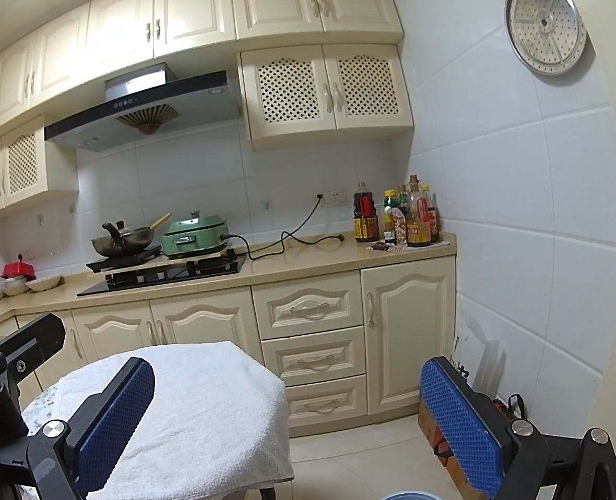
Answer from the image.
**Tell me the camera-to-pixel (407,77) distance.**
119.4 centimetres

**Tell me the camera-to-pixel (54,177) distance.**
114.0 centimetres

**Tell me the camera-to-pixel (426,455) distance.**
96.5 centimetres

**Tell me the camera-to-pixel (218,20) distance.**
100.0 centimetres

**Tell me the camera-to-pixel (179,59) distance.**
106.5 centimetres

